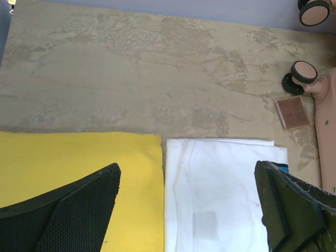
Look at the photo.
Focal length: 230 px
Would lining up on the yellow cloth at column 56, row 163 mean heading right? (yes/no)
no

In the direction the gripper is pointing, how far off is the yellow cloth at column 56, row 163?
0.100m forward.

